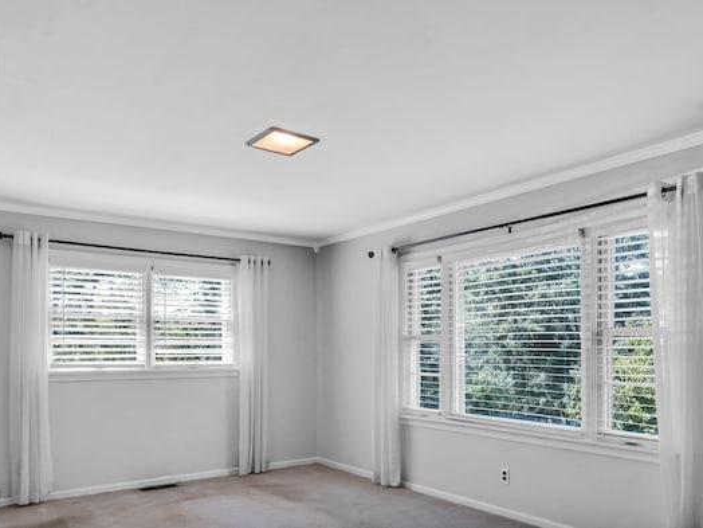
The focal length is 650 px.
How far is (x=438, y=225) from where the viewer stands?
5.65 m

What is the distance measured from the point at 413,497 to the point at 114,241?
3.47 m

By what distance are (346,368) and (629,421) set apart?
3.13m

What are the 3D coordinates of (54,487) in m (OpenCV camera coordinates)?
(-2.48, 1.86, 5.31)

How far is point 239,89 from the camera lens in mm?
3006

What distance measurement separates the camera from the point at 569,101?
3236 mm

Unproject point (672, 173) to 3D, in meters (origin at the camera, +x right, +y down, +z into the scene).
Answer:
(1.91, -0.53, 3.92)

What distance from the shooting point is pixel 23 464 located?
5043 millimetres

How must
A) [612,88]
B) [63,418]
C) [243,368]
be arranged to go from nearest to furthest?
1. [612,88]
2. [63,418]
3. [243,368]

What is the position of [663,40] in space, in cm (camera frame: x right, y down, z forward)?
(123, -88, 261)

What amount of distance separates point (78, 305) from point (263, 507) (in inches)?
93.4

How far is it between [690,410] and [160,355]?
4417mm

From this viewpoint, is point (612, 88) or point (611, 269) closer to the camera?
point (612, 88)

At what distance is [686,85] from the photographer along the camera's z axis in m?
3.08

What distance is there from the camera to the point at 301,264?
7.13 m

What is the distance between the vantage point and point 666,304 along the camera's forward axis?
3.75 m

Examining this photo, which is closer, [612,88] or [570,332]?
[612,88]

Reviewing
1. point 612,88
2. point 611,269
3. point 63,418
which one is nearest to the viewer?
point 612,88

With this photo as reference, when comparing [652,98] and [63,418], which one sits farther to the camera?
[63,418]

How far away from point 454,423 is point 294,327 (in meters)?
2.30

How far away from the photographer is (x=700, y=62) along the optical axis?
2830 millimetres

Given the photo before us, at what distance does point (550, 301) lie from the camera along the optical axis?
468 cm

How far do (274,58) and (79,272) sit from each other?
148 inches
